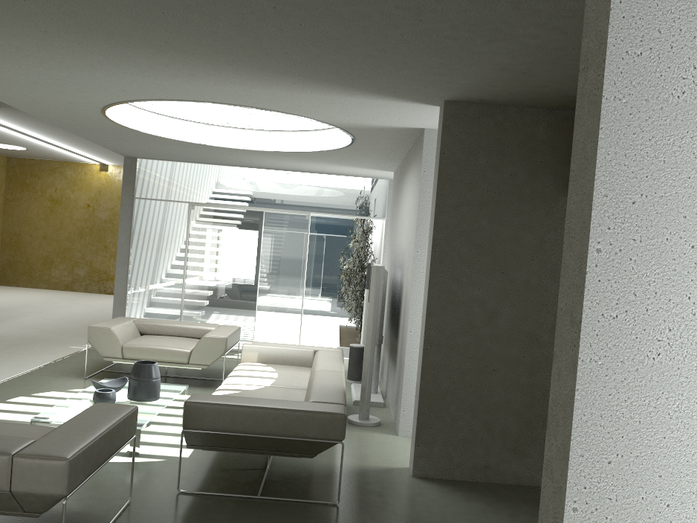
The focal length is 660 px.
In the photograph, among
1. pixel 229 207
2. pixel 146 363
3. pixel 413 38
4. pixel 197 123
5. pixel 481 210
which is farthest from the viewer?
pixel 229 207

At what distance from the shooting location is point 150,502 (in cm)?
387

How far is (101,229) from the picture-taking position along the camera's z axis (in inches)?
660

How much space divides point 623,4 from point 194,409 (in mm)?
3258

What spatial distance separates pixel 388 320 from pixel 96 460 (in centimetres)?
485

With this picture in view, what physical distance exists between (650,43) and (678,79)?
4.7 inches

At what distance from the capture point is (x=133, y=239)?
31.7ft

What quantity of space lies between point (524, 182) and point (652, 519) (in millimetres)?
3227

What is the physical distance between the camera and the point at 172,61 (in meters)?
4.25

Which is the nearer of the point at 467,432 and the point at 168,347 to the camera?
the point at 467,432

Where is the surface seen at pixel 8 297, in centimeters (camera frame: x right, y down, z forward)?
(-739, 78, 1426)

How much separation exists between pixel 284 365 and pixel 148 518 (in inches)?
111

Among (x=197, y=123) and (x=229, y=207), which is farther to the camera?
(x=229, y=207)

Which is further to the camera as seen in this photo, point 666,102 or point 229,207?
point 229,207

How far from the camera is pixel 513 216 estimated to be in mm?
4720

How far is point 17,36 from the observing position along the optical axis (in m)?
3.98

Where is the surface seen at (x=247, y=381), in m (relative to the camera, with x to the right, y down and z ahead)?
(-0.85, 1.01, 5.53)

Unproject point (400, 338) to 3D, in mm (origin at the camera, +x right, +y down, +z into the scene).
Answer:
(495, 742, 6320)

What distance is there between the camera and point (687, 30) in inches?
69.3

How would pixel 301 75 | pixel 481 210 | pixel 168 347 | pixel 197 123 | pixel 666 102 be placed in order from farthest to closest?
1. pixel 197 123
2. pixel 168 347
3. pixel 481 210
4. pixel 301 75
5. pixel 666 102

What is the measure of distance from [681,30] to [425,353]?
3.24 metres

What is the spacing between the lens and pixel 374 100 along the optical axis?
16.0 ft

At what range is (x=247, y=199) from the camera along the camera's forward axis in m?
9.69
